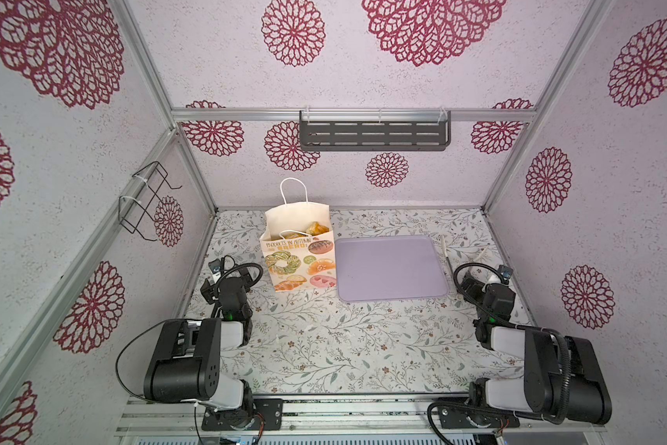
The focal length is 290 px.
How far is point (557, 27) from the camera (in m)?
0.778
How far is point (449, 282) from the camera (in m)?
1.009
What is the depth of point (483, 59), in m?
0.843
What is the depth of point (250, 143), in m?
1.044
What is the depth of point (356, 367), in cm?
83.3
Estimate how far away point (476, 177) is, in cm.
116.8
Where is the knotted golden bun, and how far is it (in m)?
(315, 229), 0.900 m
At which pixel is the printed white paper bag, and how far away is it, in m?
(298, 246), 0.830 m
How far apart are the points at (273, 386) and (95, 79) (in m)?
0.876
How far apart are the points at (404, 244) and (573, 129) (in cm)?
60.6
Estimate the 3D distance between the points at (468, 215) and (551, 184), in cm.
33.5
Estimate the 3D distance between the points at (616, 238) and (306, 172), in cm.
95.3
